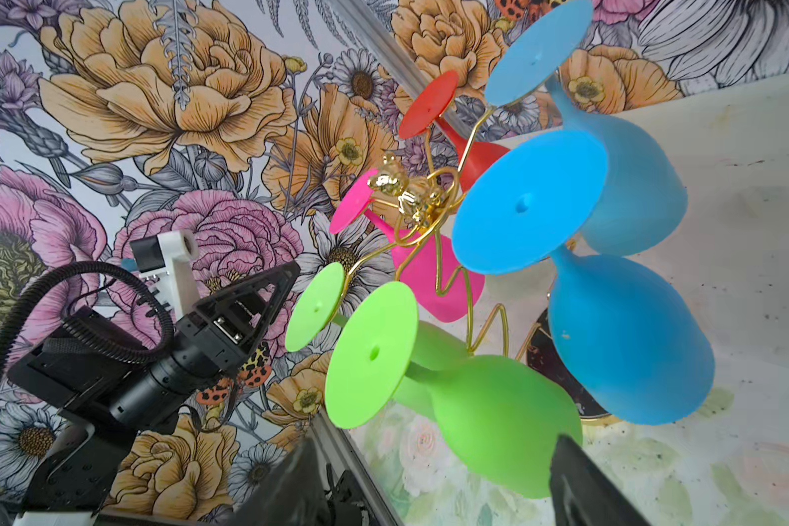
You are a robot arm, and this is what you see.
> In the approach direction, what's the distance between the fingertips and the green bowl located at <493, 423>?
80 millimetres
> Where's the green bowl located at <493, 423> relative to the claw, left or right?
right
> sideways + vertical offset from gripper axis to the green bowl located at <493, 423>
38 millimetres to the right and 87 millimetres down
